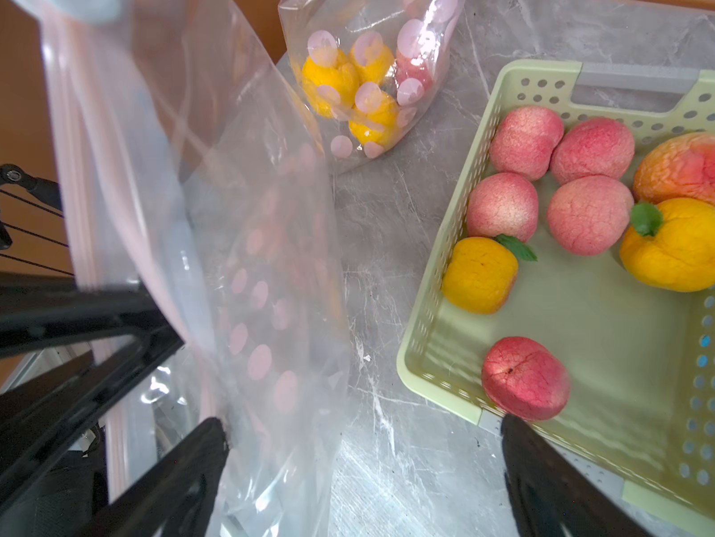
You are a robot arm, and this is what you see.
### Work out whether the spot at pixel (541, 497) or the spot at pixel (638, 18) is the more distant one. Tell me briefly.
It would be the spot at pixel (638, 18).

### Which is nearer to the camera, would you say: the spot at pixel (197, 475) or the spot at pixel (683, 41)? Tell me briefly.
The spot at pixel (197, 475) is closer.

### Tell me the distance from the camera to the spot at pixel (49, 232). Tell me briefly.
About 0.422 m.

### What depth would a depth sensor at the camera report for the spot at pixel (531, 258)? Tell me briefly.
It's roughly 0.275 m from the lens.

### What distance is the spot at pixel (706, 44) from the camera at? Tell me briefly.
Around 0.313 m.

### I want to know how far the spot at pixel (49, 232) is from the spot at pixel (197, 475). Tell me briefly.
Approximately 0.520 m.

